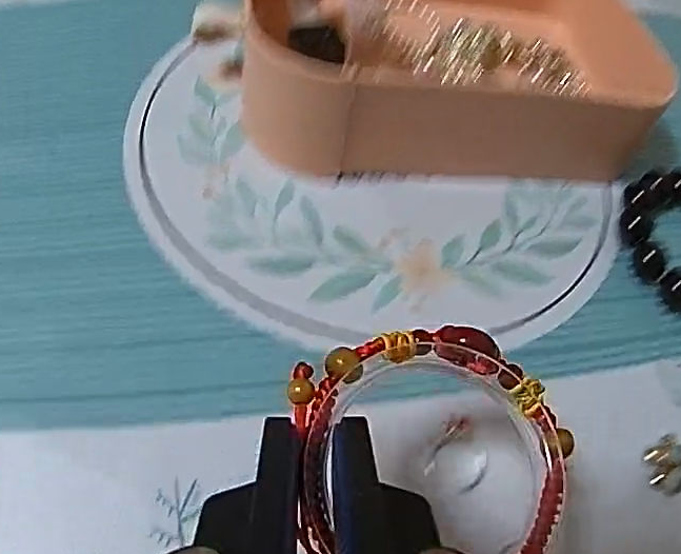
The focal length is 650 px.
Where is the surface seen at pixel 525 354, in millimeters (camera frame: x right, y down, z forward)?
(61, 25, 207)

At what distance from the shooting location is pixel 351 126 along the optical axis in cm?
21.9

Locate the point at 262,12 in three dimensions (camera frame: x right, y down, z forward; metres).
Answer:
(-0.034, -0.120, 0.275)

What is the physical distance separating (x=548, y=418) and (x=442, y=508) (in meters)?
0.051

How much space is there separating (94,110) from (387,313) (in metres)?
0.146

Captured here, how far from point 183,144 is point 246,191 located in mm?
35

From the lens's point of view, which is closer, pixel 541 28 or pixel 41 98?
pixel 41 98

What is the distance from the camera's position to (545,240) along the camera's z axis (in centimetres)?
23.6

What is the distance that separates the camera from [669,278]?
220 millimetres

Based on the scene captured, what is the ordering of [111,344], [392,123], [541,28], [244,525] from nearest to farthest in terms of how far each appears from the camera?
[244,525] → [111,344] → [392,123] → [541,28]

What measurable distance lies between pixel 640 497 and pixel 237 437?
128 mm

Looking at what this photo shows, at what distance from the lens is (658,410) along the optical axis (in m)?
0.201

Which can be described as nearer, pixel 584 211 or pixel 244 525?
pixel 244 525

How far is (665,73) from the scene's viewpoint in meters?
0.239

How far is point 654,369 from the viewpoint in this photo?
0.687 ft

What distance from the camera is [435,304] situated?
0.701 ft

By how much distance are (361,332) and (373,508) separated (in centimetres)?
11.3

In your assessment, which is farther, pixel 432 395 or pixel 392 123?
pixel 392 123

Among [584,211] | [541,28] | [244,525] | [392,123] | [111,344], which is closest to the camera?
[244,525]

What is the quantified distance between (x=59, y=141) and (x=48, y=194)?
0.091 feet

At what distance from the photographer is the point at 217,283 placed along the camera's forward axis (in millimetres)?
208

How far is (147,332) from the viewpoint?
0.195 m

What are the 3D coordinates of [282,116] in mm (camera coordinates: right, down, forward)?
(-20, -56, 221)
